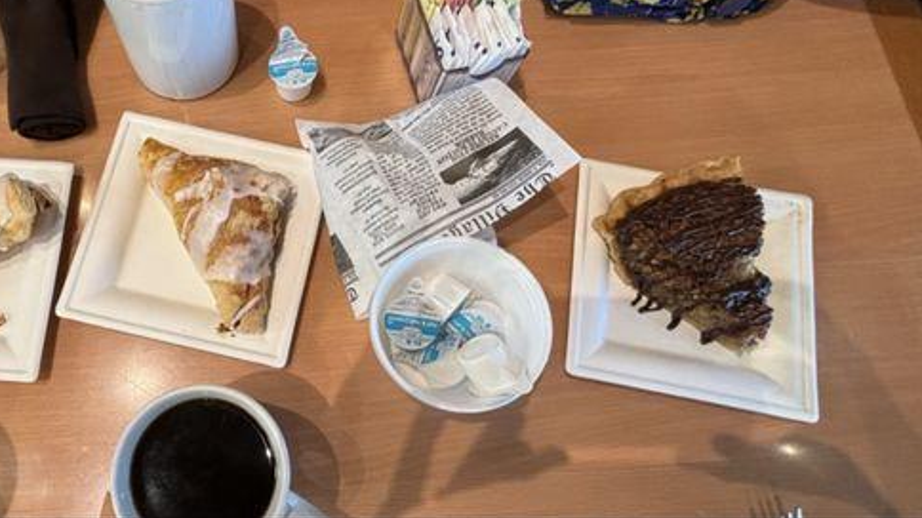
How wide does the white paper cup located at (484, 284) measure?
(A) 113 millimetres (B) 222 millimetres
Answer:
A
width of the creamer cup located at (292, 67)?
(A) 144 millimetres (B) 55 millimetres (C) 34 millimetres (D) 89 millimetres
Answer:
C
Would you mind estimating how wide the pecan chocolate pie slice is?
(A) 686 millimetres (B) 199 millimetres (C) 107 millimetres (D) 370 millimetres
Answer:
C
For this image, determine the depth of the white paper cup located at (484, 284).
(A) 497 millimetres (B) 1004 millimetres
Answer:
A
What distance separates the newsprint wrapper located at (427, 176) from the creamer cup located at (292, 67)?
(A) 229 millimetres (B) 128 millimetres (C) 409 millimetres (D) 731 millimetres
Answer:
B
